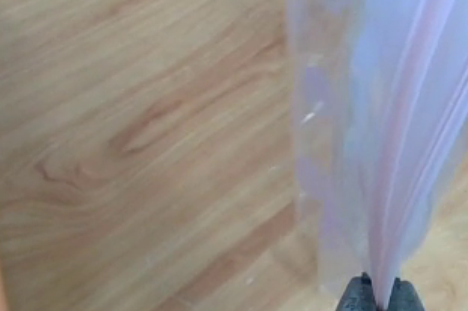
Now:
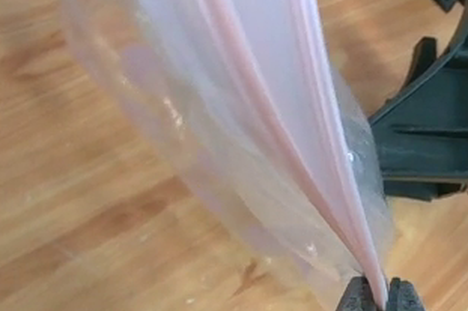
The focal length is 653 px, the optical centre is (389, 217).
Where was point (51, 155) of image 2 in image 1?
[163, 218]
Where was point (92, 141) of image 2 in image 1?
[195, 199]
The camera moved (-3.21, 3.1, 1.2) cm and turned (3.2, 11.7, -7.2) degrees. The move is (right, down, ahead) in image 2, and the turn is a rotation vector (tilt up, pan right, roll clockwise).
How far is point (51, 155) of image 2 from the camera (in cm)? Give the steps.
In image 1: (163, 218)
Lens distortion: small
Corrected for the turn = (163, 218) rotated by (-3.2, -11.7, 7.2) degrees = (0, 216)
Shift in y = 216 − 155 = 61 px
Pixels from centre = 216 − 217 = -1 px
Depth = (focal length × move down − pixels from centre × move ahead) ÷ shift = (653 × 3.1 − (-1) × 1.2) ÷ 61 = (2024.3 − (-1.2)) ÷ 61 = 2025.5 ÷ 61 = 33.2 cm
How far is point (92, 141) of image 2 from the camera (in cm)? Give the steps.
In image 1: (195, 199)
Lens distortion: small
Corrected for the turn = (195, 199) rotated by (-3.2, -11.7, 7.2) degrees = (41, 200)
Shift in y = 200 − 141 = 59 px
Pixels from centre = 200 − 217 = -17 px
Depth = (focal length × move down − pixels from centre × move ahead) ÷ shift = (653 × 3.1 − (-17) × 1.2) ÷ 59 = (2024.3 − (-20.4)) ÷ 59 = 2044.7 ÷ 59 = 34.7 cm
